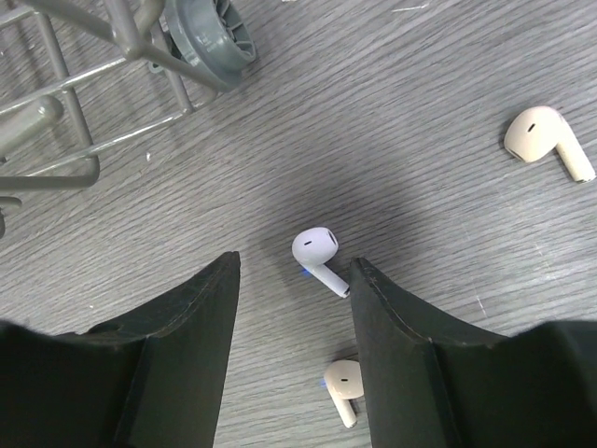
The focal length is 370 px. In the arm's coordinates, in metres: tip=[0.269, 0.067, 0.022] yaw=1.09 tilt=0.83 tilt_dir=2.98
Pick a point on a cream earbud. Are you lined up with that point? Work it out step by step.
Cream earbud: at (342, 378)
Where the gripper would land if it went straight down: (301, 262)
Error right in the image ≈ 0.020 m
Error up in the image ≈ -0.043 m
Image right, in the arm's axes = (cos(yaw), sin(yaw)) = (cos(1.09), sin(1.09)) = (0.462, 0.887)
Image up, in the arm's axes = (-sin(yaw), cos(yaw)) = (-0.887, 0.462)
Move = error right × image right + error up × image up = 0.020 × (0.462, 0.887) + (-0.043) × (-0.887, 0.462) = (0.047, -0.002) m
Goal = tip + move = (0.269, 0.067) + (0.047, -0.002) = (0.316, 0.065) m
Distance to move = √(0.047² + (-0.002)²) = 0.047 m
Lined up (within 0.02 m)? 0.047 ≥ 0.02, so no
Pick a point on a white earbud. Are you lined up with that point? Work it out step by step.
White earbud: at (315, 245)
Where the gripper would land if it went straight down: (301, 262)
Error right in the image ≈ 0.009 m
Error up in the image ≈ 0.010 m
Image right, in the arm's axes = (cos(yaw), sin(yaw)) = (cos(1.09), sin(1.09)) = (0.462, 0.887)
Image up, in the arm's axes = (-sin(yaw), cos(yaw)) = (-0.887, 0.462)
Move = error right × image right + error up × image up = 0.009 × (0.462, 0.887) + 0.010 × (-0.887, 0.462) = (-0.005, 0.013) m
Goal = tip + move = (0.269, 0.067) + (-0.005, 0.013) = (0.264, 0.080) m
Distance to move = √((-0.005)² + 0.013²) = 0.014 m
Lined up (within 0.02 m)? 0.014 < 0.02, so yes
